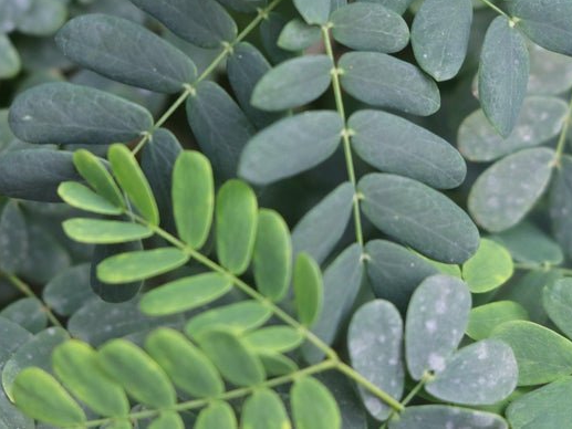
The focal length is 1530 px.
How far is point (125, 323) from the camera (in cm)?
27.5
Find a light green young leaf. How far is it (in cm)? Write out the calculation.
Location: (193, 197)
Endpoints: (191, 152), (195, 247)
Size in the image = √((195 − 191)² + (247 − 152)²) = 95 px
True size ≈ 1.5 cm
Depth = focal length × true size ÷ size in the image = 1530 × 1.5 ÷ 95 = 24.2 cm
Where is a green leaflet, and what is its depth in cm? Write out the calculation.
Location: (74, 115)
Endpoints: (9, 112), (151, 119)
Size in the image = √((151 − 9)² + (119 − 112)²) = 142 px
True size ≈ 2.4 cm
Depth = focal length × true size ÷ size in the image = 1530 × 2.4 ÷ 142 = 25.9 cm
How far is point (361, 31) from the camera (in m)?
0.258
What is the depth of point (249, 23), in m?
0.269
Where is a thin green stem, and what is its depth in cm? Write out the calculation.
Location: (214, 398)
Endpoints: (73, 426), (336, 367)
Size in the image = √((336 − 73)² + (426 − 367)²) = 270 px
True size ≈ 4.2 cm
Depth = focal length × true size ÷ size in the image = 1530 × 4.2 ÷ 270 = 23.8 cm
